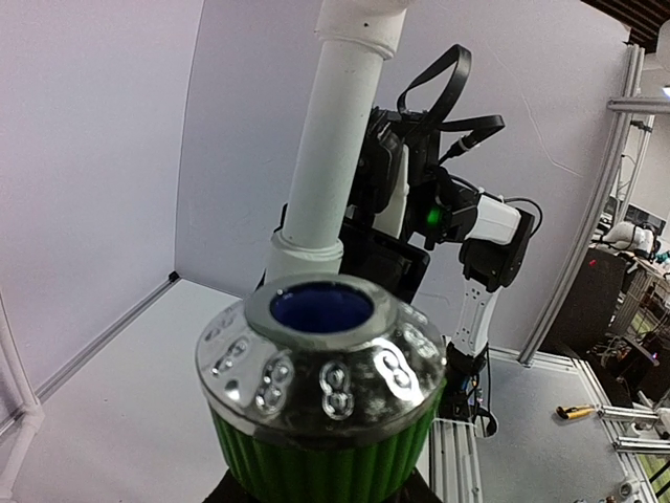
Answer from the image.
**Work out how far the surface at (x=581, y=312) is from the camera's viewpoint.**
around 142 cm

**If I'm looking through this camera, how far away is the surface at (x=539, y=69)?**
around 63 cm

**Which sits in front relative to the camera, the surface at (x=447, y=322) or the surface at (x=257, y=94)?**
the surface at (x=257, y=94)

**the depth at the surface at (x=452, y=294)?**
around 87 cm

